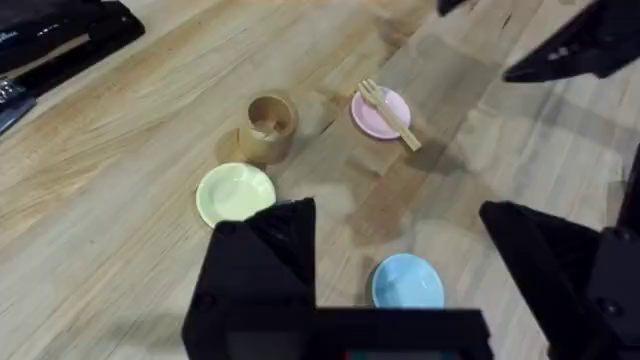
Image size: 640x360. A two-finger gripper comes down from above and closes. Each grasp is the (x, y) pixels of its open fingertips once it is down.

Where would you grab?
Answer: [[230, 123], [302, 138]]

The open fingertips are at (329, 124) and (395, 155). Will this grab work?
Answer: No

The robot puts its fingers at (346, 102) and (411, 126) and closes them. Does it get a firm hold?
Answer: Yes

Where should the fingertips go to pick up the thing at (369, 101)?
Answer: [[346, 114], [412, 123]]

